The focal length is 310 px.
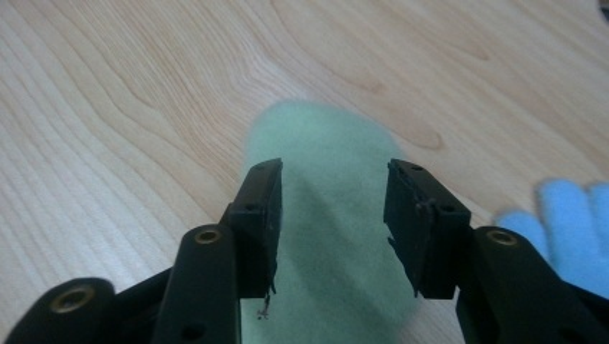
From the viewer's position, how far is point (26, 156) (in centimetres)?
14.0

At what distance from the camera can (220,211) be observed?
135 millimetres

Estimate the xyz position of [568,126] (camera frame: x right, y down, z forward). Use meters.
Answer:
(0.136, -0.023, 0.160)

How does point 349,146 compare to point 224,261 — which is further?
point 349,146

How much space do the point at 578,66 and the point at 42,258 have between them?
0.280 meters

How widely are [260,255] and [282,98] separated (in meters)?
0.101

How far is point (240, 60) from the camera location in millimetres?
164

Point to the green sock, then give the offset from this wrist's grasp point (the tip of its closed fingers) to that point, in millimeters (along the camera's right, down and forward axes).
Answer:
(331, 237), offset (3, 22, 21)

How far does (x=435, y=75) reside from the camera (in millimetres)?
167

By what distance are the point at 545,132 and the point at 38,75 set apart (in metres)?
0.258

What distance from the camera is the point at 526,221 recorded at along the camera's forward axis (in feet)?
0.446

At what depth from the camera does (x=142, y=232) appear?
0.131 m

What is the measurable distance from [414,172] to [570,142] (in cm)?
12.3

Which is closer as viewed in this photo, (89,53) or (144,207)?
(144,207)

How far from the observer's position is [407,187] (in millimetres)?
86

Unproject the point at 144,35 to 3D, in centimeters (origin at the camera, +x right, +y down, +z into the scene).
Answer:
(-8.6, -7.4, 16.7)

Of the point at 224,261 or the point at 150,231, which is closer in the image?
the point at 224,261

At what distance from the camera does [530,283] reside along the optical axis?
0.180ft
